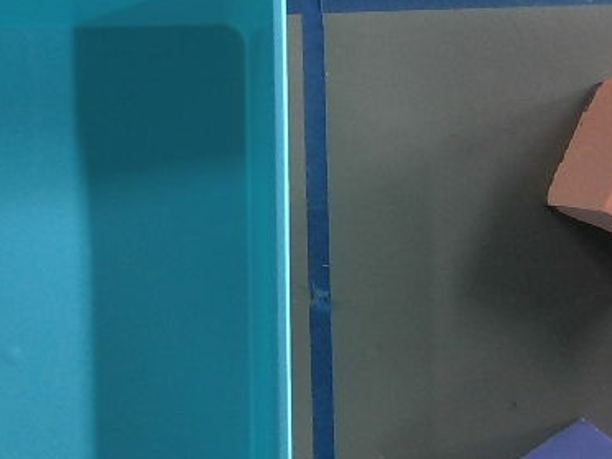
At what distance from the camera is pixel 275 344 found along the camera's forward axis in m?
0.263

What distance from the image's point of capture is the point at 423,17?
352mm

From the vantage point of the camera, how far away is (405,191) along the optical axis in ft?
1.180

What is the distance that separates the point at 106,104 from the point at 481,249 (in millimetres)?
185

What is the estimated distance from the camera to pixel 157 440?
35.9 centimetres

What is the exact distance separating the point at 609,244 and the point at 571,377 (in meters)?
0.064

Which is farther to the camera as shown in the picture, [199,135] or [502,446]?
[502,446]

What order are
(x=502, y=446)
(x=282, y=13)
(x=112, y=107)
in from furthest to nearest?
(x=502, y=446)
(x=112, y=107)
(x=282, y=13)

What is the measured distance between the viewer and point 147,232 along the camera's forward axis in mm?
349

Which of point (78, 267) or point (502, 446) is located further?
point (502, 446)

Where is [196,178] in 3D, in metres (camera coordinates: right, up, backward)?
(-0.050, 0.023, -0.348)

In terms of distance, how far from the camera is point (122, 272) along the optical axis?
34.9 cm

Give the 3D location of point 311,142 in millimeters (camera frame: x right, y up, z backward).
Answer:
(3, 40, -354)

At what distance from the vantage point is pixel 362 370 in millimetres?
366

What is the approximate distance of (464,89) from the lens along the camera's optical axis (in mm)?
357

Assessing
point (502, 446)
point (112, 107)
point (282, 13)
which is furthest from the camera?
point (502, 446)

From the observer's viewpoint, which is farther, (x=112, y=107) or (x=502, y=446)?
(x=502, y=446)

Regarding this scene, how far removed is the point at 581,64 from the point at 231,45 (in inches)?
6.33

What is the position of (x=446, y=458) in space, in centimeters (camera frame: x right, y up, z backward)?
(6.5, -10.6, -37.4)

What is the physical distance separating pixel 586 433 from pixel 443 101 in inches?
6.42

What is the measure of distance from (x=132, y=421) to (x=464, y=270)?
170 mm

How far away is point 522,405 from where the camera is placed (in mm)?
375

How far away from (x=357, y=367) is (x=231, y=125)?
0.127 m
